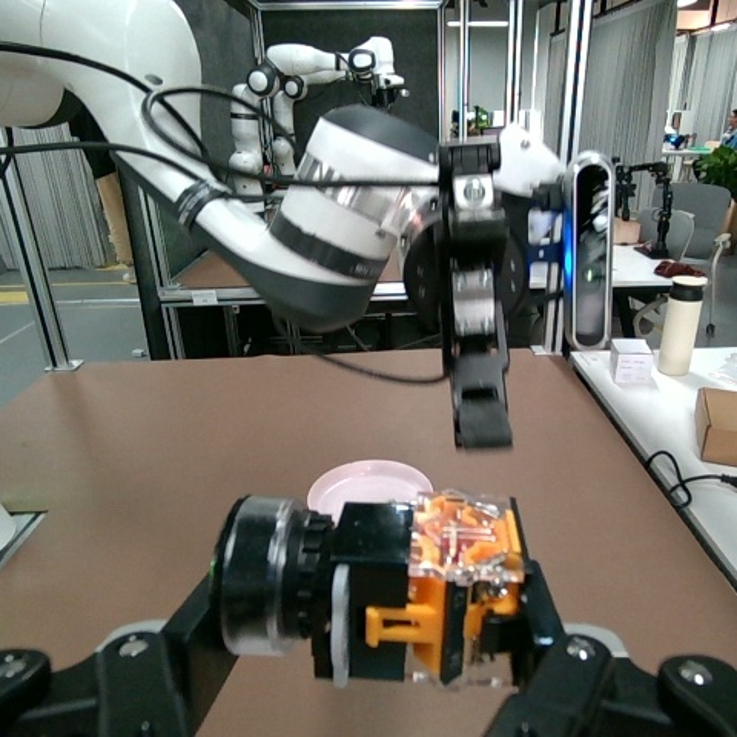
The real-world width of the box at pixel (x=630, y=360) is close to 0.3 feet.
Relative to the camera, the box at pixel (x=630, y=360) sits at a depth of 4.3 feet.
